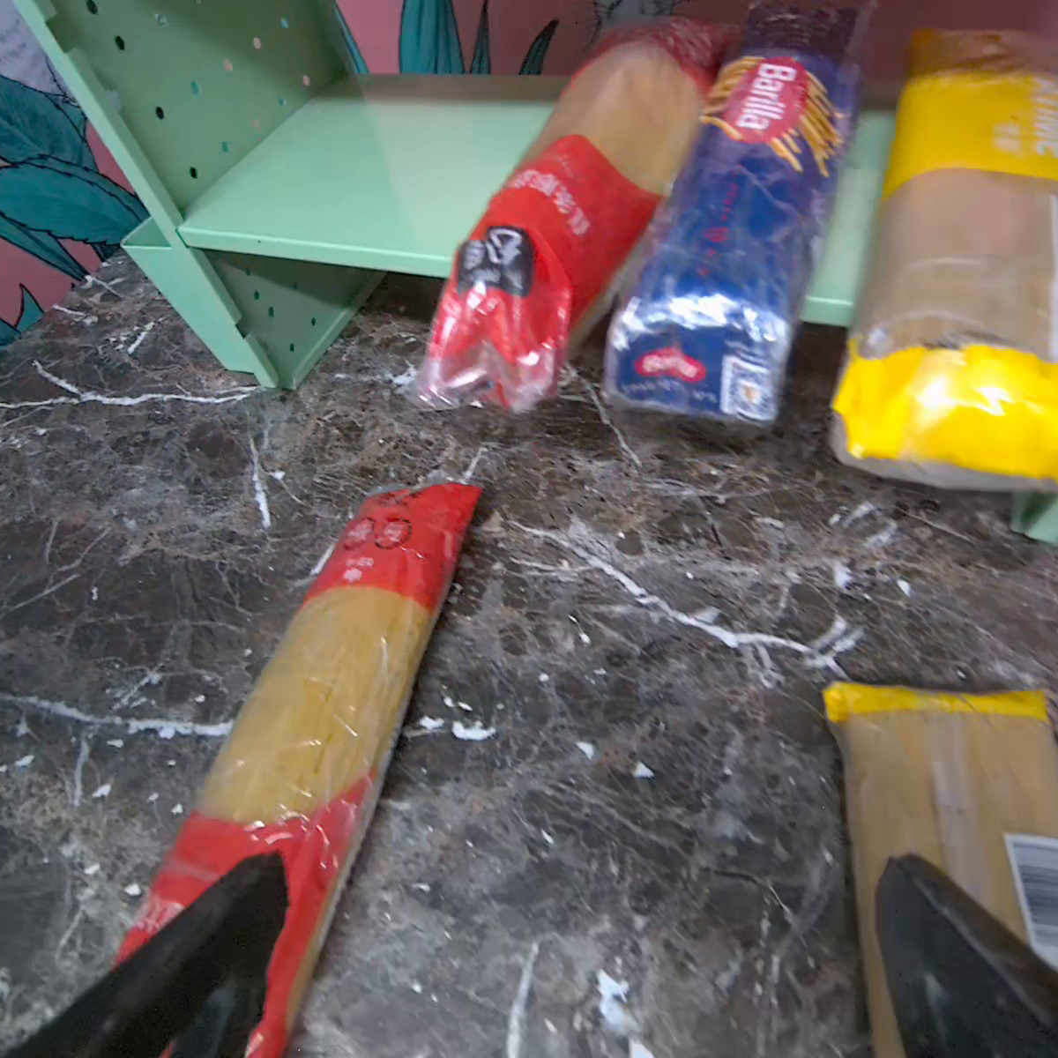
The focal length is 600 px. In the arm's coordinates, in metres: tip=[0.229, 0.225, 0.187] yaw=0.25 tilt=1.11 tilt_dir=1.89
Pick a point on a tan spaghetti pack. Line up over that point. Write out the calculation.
Tan spaghetti pack: at (957, 796)
Spot straight below the gripper: (637, 964)
Error right in the image ≈ 0.130 m
Error up in the image ≈ 0.048 m
Image right, in the arm's axes = (cos(yaw), sin(yaw)) = (cos(0.25), sin(0.25)) = (0.969, 0.247)
Image up, in the arm's axes = (-sin(yaw), cos(yaw)) = (-0.247, 0.969)
Move = error right * image right + error up * image up = 0.130 * (0.969, 0.247) + 0.048 * (-0.247, 0.969) = (0.114, 0.079) m
Target = tip + move = (0.229, 0.225) + (0.114, 0.079) = (0.343, 0.304) m
Length of the move = sqrt(0.114^2 + 0.079^2) = 0.139 m
Lined up before moving (within 0.02 m)? 0.139 >= 0.02, so no
